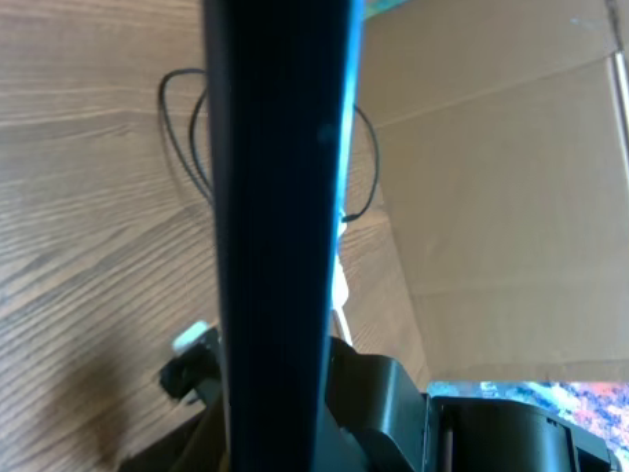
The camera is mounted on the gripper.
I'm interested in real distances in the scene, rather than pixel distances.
Q: How far is the spot at pixel column 424, row 84 to the spot at pixel column 395, row 58? Roughly is fine.
A: I get 0.08 metres.
Q: How far is the spot at pixel column 37, row 443 to the spot at pixel column 564, row 452? Roughly is fine.
A: I get 0.31 metres.
Q: How far is the spot at pixel column 10, row 390 to the spot at pixel column 174, row 299? Roughly is fine.
A: I get 0.16 metres.
Q: Of the spot at pixel column 395, row 58 and the spot at pixel column 37, row 443, which lies nearer to the camera?
A: The nearer one is the spot at pixel column 37, row 443.
Q: Guess how far the spot at pixel column 174, row 299 is from the lens. Roughly is fine.
A: Roughly 0.41 metres from the viewpoint.
Q: Please verify whether the lens is less than 0.1 metres from the spot at pixel column 564, row 452.
A: No
Q: Depth reading at the spot at pixel column 403, row 337? Roughly is fine.
A: 0.94 metres, roughly.
Q: What's the depth of the spot at pixel column 10, row 390 in this frame? Roughly is fine.
A: I'd say 0.27 metres.
